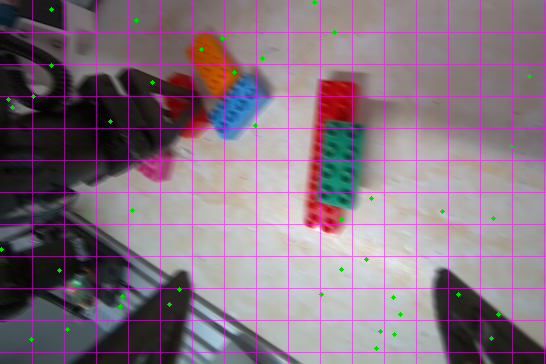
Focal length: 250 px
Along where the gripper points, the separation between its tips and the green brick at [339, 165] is 11 centimetres.
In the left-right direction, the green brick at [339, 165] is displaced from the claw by 2 centimetres to the right.
